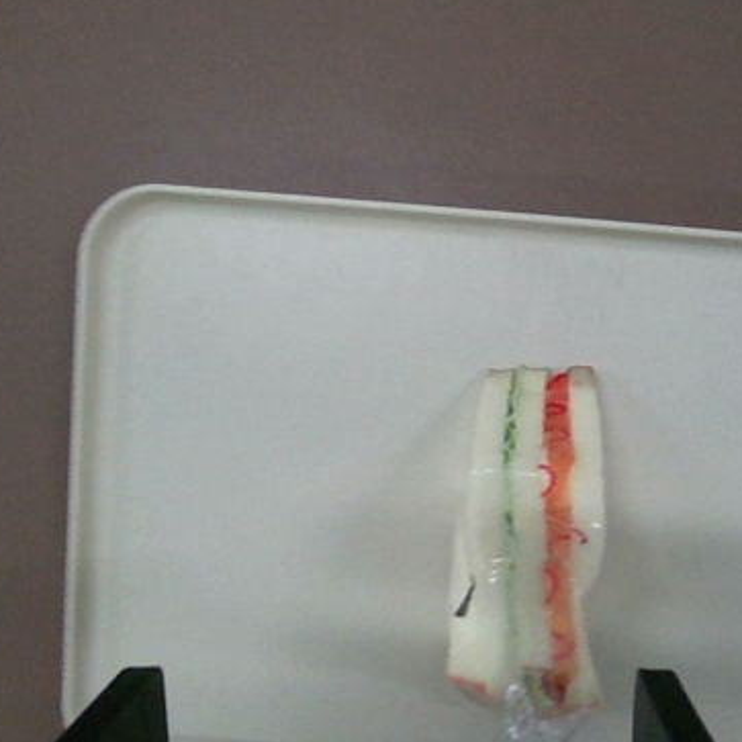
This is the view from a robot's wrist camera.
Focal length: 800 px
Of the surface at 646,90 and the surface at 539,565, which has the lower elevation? The surface at 646,90
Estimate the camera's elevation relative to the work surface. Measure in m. ~0.348 m
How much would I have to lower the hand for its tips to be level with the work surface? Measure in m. ~0.190 m
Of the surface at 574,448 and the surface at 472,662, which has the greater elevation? The surface at 472,662
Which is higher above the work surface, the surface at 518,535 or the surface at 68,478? The surface at 518,535
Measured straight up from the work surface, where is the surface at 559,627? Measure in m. ~0.060 m
